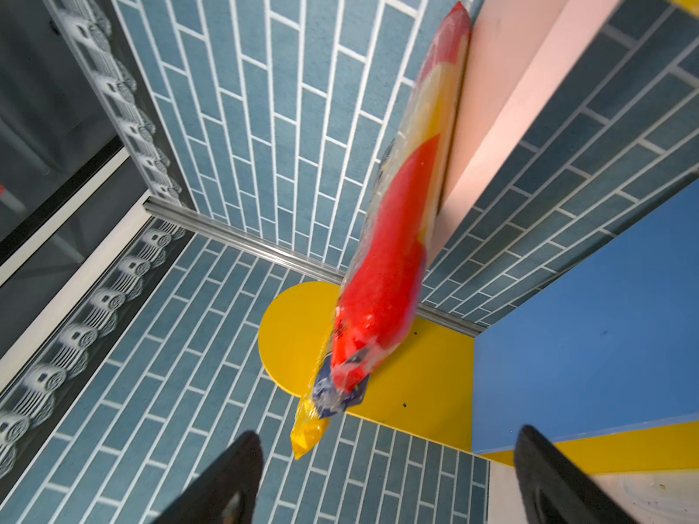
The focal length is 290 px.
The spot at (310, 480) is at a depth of 59.4 cm.
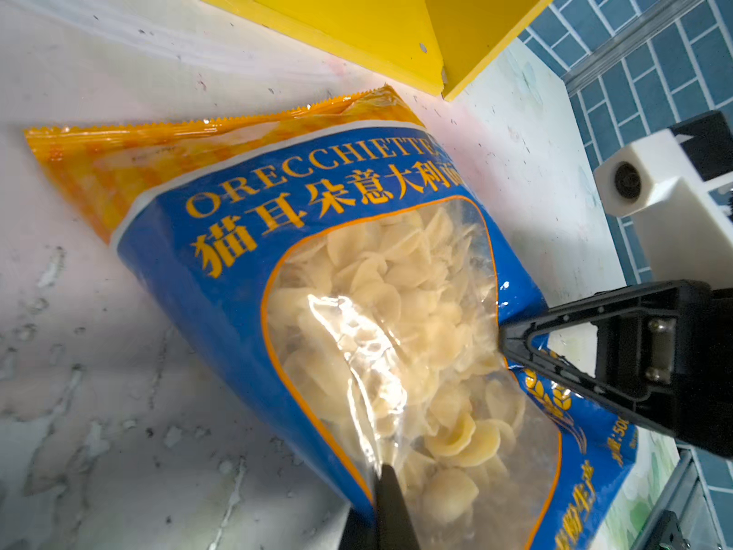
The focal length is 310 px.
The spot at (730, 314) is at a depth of 11.2 cm.
